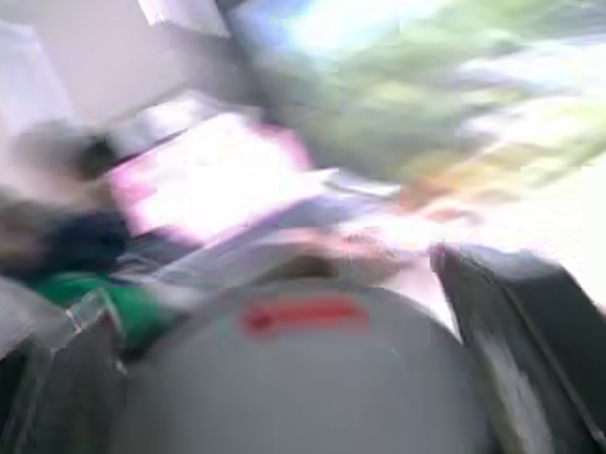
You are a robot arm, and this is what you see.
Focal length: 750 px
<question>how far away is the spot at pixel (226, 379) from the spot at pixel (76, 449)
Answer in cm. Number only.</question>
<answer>2.1</answer>
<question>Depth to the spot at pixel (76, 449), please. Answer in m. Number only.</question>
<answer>0.080</answer>
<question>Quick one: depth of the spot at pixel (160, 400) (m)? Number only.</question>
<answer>0.092</answer>
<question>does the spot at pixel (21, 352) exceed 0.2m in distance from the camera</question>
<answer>No</answer>
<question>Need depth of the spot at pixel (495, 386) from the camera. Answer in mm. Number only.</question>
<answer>83</answer>
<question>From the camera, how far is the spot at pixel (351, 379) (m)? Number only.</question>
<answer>0.089</answer>
